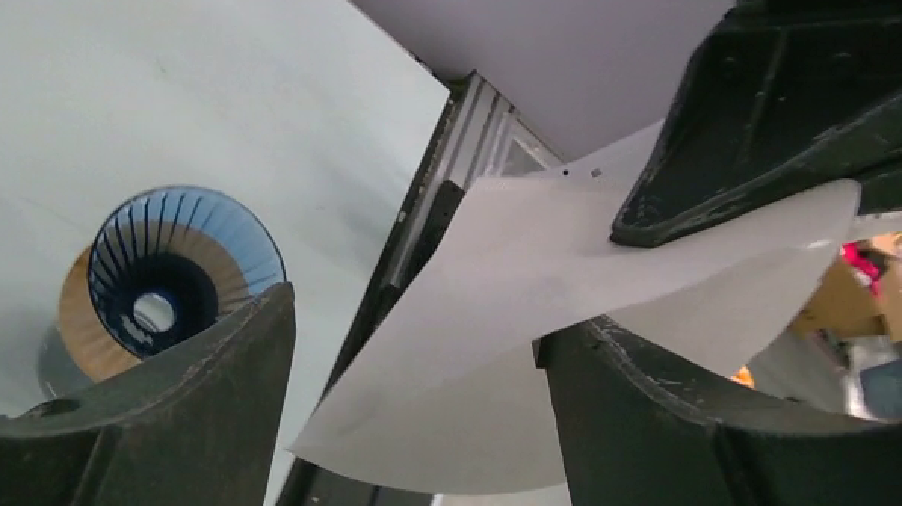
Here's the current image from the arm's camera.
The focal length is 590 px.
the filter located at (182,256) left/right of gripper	Left
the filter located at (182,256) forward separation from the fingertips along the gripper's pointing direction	120 mm
